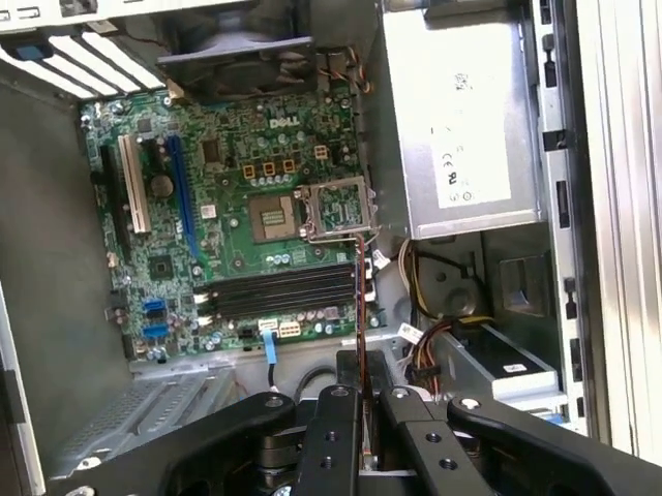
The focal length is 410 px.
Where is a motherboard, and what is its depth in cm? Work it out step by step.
Pixel: (233, 204)
Edge pixels: (103, 233), (371, 199)
Size in pixels = √((371 - 103)² + (233 - 199)²) = 270 px
Real size ≈ 24.8 cm
Depth = focal length · real size / size in pixels = 410 · 24.8 / 270 = 37.7 cm
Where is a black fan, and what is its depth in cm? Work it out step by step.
Pixel: (251, 51)
Edge pixels: (157, 61), (311, 42)
Size in pixels = √((311 - 157)² + (61 - 42)²) = 155 px
Real size ≈ 8.7 cm
Depth = focal length · real size / size in pixels = 410 · 8.7 / 155 = 23.0 cm
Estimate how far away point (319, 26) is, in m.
0.27
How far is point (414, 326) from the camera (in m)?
0.38
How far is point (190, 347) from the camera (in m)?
0.39
